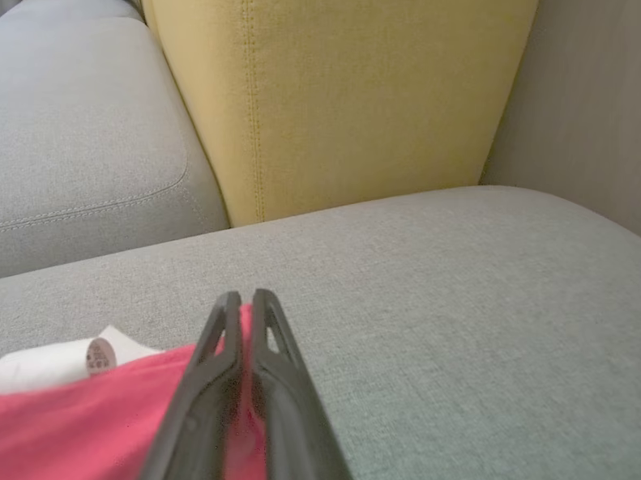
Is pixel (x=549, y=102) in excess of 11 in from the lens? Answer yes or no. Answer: yes
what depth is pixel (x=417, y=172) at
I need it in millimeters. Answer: approximately 472 mm
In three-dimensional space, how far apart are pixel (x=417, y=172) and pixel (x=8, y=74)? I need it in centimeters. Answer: approximately 76.5 cm
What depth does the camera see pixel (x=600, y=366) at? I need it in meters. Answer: approximately 0.226 m
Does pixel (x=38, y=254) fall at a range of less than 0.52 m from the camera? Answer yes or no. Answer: yes
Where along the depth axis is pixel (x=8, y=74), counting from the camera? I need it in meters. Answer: approximately 0.682 m
